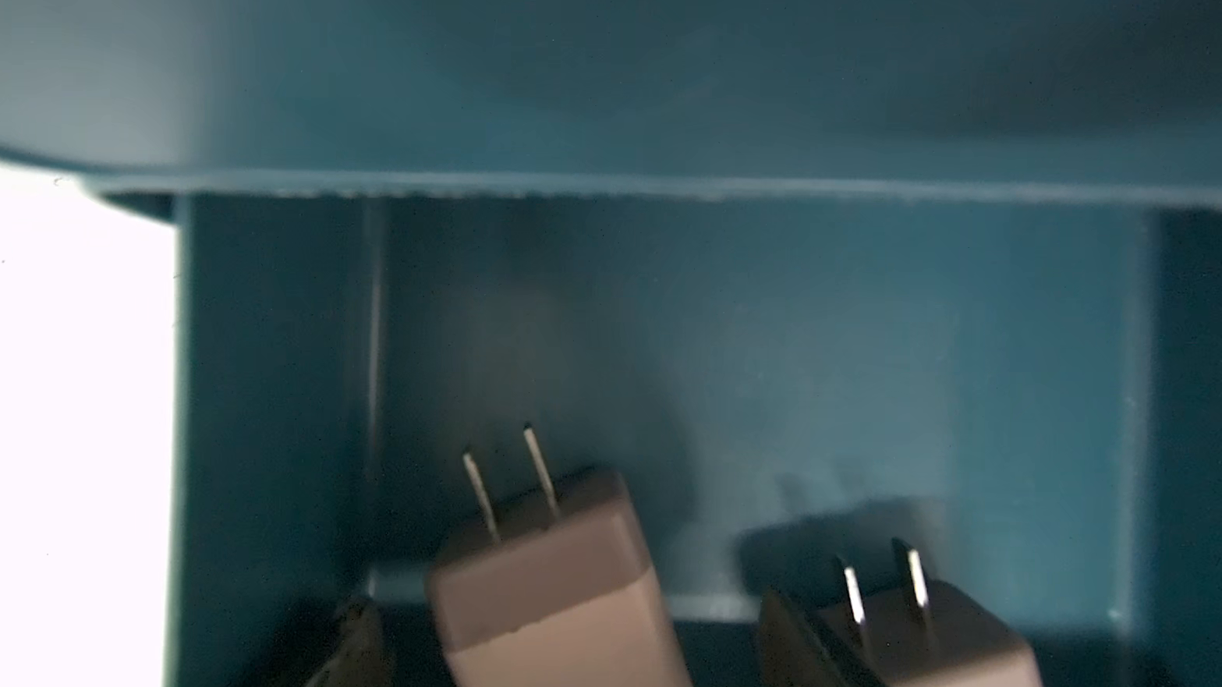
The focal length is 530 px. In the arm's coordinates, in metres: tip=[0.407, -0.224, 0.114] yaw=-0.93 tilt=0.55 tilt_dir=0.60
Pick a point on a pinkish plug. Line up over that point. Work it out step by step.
Pinkish plug: pixel (558, 643)
Going straight down, the gripper lands at: (557, 613)
Error right in the image ≈ 0.000 m
Error up in the image ≈ -0.005 m
Image right, in the arm's axes = (cos(yaw), sin(yaw)) = (cos(-0.93), sin(-0.93)) = (0.598, -0.802)
Image up, in the arm's axes = (-sin(yaw), cos(yaw)) = (0.802, 0.598)
Move = error right · image right + error up · image up = 0.000 · (0.598, -0.802) + (-0.005) · (0.802, 0.598) = (-0.004, -0.003) m
Target = tip + move = (0.407, -0.224) + (-0.004, -0.003) = (0.403, -0.227) m
Distance to move = √((-0.004)² + (-0.003)²) = 0.005 m
Already lined up (within 0.02 m)? 0.005 < 0.02, so yes
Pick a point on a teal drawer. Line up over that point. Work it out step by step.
Teal drawer: pixel (760, 374)
Going straight down, the gripper lands at: (557, 613)
Error right in the image ≈ 0.048 m
Error up in the image ≈ 0.040 m
Image right, in the arm's axes = (cos(yaw), sin(yaw)) = (cos(-0.93), sin(-0.93)) = (0.598, -0.802)
Image up, in the arm's axes = (-sin(yaw), cos(yaw)) = (0.802, 0.598)
Move = error right · image right + error up · image up = 0.048 · (0.598, -0.802) + 0.040 · (0.802, 0.598) = (0.061, -0.015) m
Target = tip + move = (0.407, -0.224) + (0.061, -0.015) = (0.468, -0.239) m
Distance to move = √(0.061² + (-0.015)²) = 0.063 m
Already lined up (within 0.02 m)? 0.063 ≥ 0.02, so no
